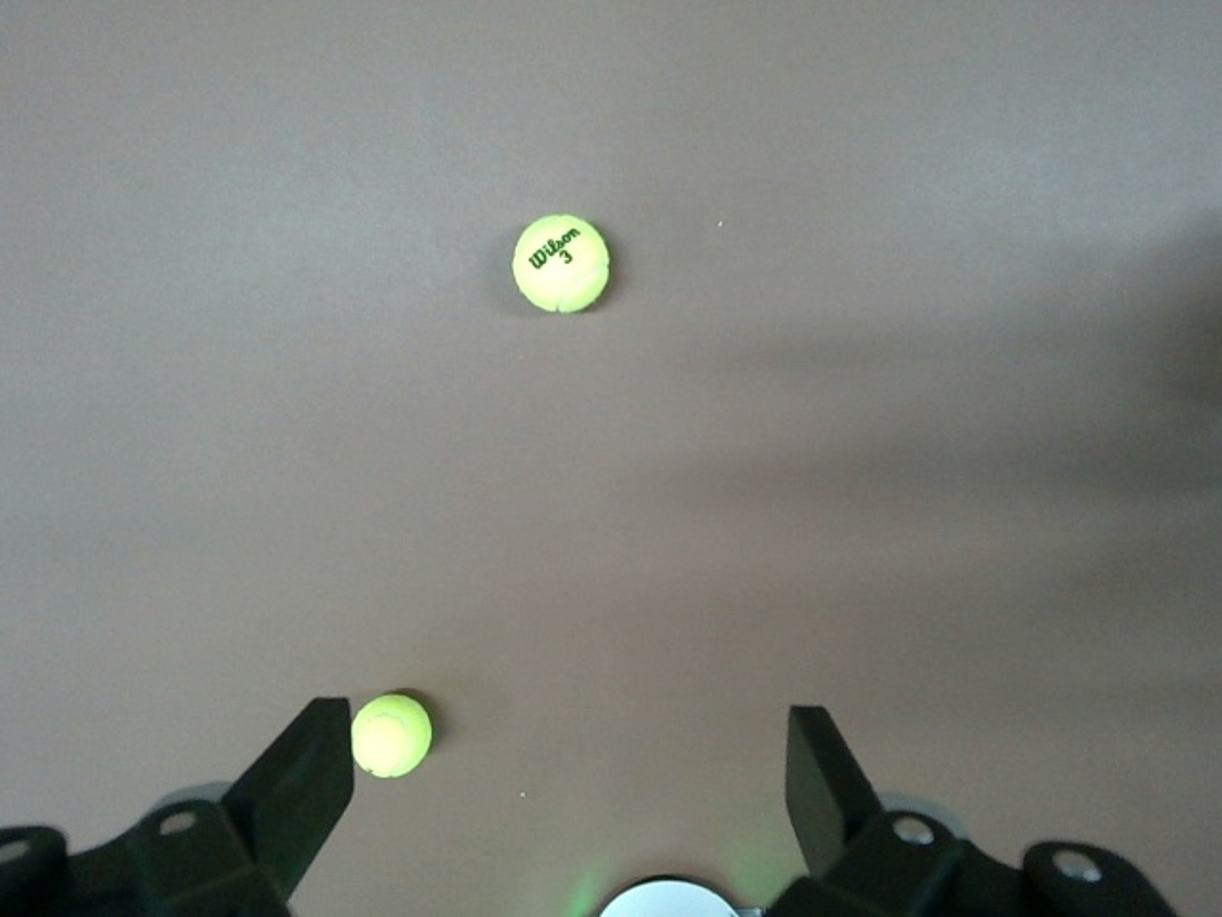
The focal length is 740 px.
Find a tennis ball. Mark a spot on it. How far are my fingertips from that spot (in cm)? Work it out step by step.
Where the fingertips would meet: at (570, 746), depth ~ 16.4 cm
Tennis ball: at (562, 258), depth ~ 50.8 cm
Forward = object depth - fingertip depth = 50.8 - 16.4 = 34.4 cm
Right of the fingertips ~ -2.7 cm
Down from the fingertips ~ -20.5 cm
Straight-line distance = sqrt(forward**2 + right**2 + down**2) = sqrt(34.4**2 + (-2.7)**2 + (-20.5)**2) = 40.1 cm
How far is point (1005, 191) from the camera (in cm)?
55.3
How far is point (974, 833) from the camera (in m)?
0.69
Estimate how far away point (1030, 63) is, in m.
0.53
